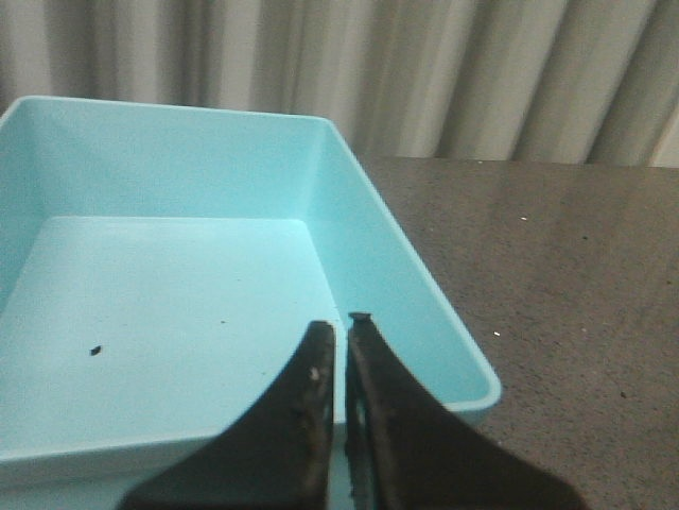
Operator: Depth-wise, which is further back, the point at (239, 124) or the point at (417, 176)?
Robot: point at (417, 176)
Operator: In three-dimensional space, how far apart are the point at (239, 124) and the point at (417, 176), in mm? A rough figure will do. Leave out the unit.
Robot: 287
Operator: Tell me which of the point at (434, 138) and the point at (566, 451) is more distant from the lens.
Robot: point at (434, 138)
